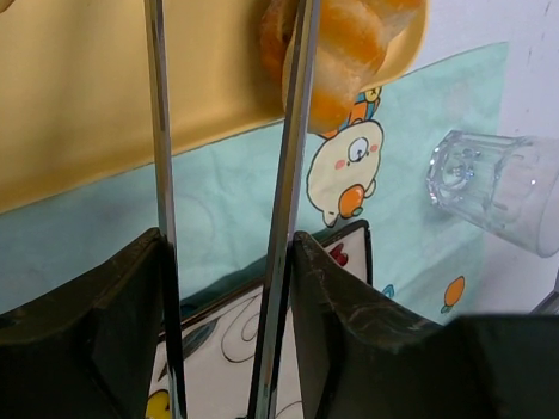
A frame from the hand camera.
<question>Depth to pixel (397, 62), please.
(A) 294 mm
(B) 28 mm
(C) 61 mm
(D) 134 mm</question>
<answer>(A)</answer>
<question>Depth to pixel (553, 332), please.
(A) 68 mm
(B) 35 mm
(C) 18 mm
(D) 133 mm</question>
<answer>(B)</answer>
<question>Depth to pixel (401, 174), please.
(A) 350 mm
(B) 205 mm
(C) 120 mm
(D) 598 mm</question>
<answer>(A)</answer>
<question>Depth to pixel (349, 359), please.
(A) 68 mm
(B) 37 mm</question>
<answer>(A)</answer>
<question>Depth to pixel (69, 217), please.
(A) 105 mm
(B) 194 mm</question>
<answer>(B)</answer>
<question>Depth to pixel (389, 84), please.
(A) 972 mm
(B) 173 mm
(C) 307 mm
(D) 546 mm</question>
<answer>(C)</answer>
